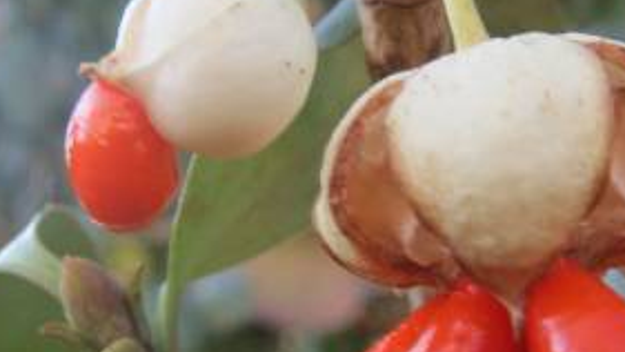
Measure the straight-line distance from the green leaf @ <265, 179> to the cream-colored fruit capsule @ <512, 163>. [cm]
1.9 cm.
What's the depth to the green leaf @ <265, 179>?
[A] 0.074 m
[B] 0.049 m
A
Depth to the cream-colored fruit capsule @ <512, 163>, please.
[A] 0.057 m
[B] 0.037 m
A
